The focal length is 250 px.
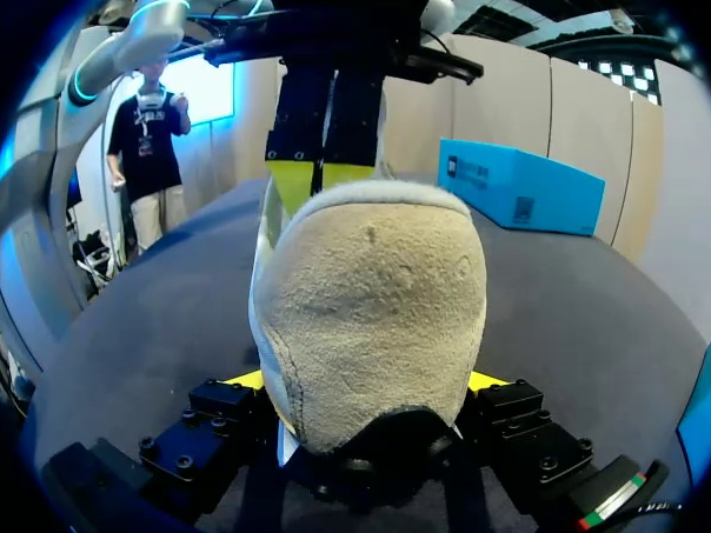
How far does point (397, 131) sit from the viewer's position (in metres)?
1.486

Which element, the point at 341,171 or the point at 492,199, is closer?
the point at 341,171

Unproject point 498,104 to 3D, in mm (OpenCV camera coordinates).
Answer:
(1043, -1242, 1333)

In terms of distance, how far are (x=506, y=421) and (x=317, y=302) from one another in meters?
0.072

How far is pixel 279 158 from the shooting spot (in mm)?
89

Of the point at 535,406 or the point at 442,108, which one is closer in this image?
the point at 535,406

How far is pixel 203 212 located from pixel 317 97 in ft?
1.790

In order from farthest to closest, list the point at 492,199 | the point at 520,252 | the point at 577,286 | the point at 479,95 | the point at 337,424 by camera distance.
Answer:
the point at 479,95 → the point at 492,199 → the point at 520,252 → the point at 577,286 → the point at 337,424

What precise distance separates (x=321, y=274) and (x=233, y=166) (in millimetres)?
2148

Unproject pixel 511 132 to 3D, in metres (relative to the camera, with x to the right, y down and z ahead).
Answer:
(1.160, -1.044, 1.406)

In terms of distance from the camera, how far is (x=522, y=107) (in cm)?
127.2

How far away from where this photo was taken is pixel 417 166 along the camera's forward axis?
5.385ft

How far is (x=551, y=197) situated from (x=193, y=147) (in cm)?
224.8

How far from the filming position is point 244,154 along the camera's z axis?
173.6cm

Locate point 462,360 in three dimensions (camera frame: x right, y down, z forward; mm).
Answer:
(27, 24, 56)

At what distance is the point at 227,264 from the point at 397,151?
1570mm

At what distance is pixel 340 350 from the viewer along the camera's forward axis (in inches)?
2.03

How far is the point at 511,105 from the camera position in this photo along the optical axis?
1.298 metres

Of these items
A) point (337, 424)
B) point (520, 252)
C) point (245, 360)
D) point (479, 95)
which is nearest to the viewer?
point (337, 424)

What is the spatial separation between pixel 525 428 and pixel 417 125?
1814 mm

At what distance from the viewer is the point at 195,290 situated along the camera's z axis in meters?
0.226

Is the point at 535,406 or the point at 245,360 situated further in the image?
the point at 245,360

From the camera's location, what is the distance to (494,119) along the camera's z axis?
1407 mm
